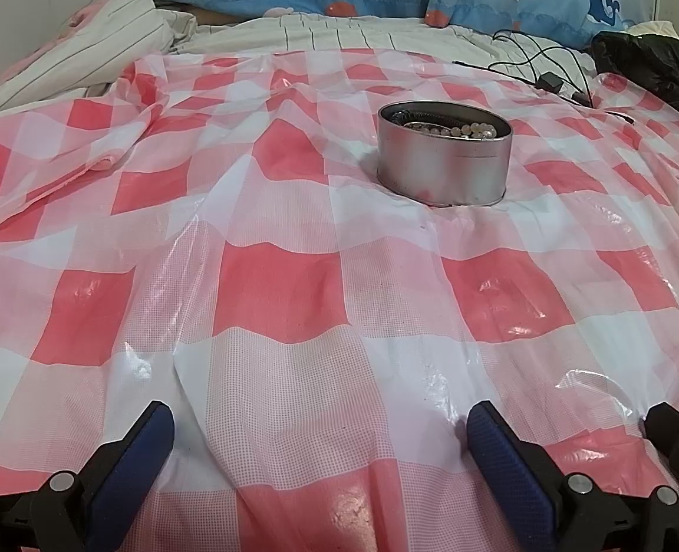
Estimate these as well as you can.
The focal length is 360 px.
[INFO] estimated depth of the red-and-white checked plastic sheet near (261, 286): 14.0 cm
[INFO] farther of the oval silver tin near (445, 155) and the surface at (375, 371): the oval silver tin near (445, 155)
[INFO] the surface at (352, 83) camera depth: 43.8 cm
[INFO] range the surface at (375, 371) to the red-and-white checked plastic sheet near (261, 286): 5.5 cm
